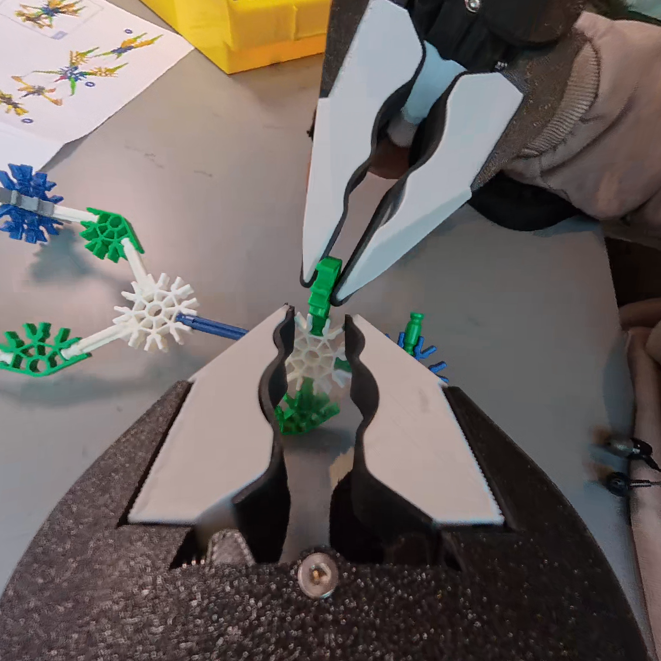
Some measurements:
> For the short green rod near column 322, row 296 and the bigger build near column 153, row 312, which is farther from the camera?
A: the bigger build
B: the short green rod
A: the bigger build
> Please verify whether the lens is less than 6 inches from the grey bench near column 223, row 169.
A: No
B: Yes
A: No
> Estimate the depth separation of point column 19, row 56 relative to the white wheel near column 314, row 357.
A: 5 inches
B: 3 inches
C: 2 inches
A: 5 inches
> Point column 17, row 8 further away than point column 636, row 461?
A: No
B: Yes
B: Yes
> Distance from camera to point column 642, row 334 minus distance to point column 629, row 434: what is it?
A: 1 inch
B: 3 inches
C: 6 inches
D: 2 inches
D: 2 inches
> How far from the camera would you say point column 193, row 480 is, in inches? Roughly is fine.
3 inches.
